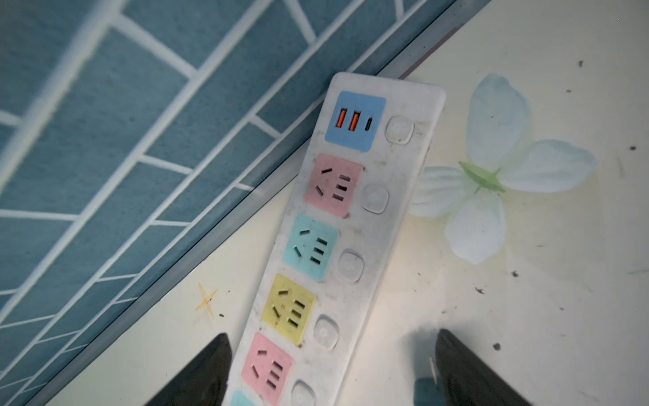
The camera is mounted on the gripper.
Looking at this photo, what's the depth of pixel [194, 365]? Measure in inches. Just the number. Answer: 2.9
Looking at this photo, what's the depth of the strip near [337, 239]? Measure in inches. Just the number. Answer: 6.0
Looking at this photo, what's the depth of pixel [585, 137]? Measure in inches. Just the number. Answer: 5.2
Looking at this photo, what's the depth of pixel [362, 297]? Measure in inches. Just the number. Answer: 5.6
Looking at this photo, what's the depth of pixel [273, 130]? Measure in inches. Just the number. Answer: 7.7
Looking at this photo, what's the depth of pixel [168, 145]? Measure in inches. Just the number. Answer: 6.1
